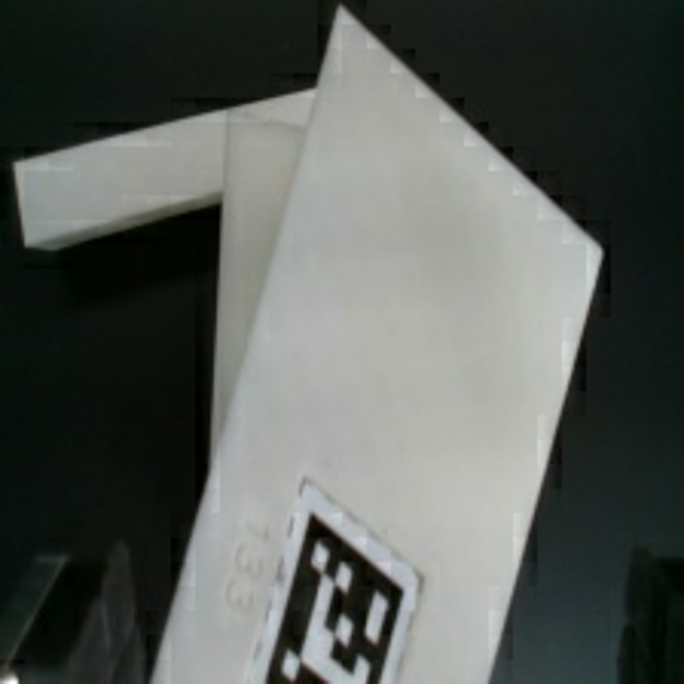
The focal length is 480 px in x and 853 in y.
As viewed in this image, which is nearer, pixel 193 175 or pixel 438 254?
pixel 438 254

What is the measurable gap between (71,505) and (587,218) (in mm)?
293

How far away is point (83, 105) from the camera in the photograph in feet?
0.77

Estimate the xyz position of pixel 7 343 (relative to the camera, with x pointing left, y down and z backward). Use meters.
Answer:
(0.162, 0.002, -0.231)

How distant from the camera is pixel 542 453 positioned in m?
0.10

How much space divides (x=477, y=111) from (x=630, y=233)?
105 mm

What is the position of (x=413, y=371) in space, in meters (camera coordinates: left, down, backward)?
(-0.014, 0.004, -0.099)

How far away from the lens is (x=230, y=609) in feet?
0.31

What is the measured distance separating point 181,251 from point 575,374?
0.23m

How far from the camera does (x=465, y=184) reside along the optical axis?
99 mm

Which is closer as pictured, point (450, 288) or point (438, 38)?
point (450, 288)

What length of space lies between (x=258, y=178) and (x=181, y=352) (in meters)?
0.14

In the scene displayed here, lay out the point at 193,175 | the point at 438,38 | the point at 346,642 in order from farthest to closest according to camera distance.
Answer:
the point at 438,38 > the point at 193,175 > the point at 346,642

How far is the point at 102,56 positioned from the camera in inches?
9.25

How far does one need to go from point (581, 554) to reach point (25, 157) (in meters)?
0.32

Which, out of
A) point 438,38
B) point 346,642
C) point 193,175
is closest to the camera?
point 346,642

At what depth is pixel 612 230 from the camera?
287mm

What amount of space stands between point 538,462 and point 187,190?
168 mm

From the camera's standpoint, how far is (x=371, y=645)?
96 millimetres

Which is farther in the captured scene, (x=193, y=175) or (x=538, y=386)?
(x=193, y=175)

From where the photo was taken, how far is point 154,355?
24.4cm

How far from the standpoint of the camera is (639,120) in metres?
0.29

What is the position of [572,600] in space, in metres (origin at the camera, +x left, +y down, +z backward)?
(-0.136, 0.089, -0.292)
